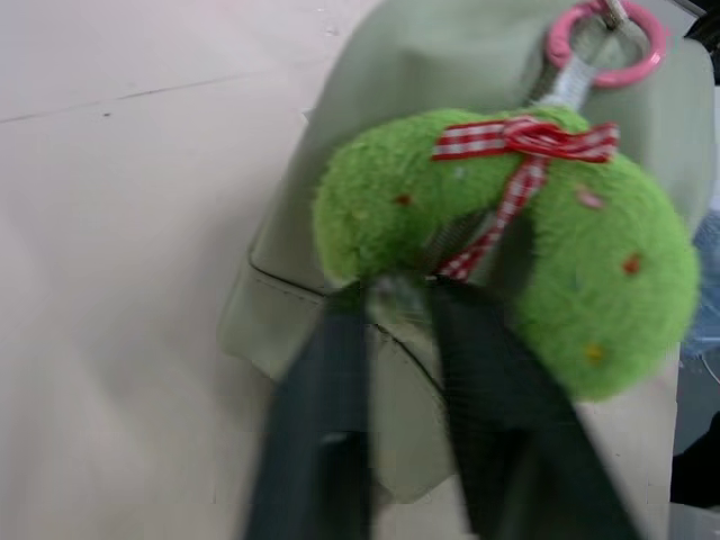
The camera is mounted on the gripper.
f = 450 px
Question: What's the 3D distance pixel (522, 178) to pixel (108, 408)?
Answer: 15.5 cm

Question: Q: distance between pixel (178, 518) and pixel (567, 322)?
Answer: 13.6 cm

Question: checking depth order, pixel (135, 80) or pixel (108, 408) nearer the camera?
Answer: pixel (108, 408)

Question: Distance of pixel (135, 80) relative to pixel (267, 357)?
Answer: 23.7 cm

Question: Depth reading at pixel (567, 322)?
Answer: 8.3 cm

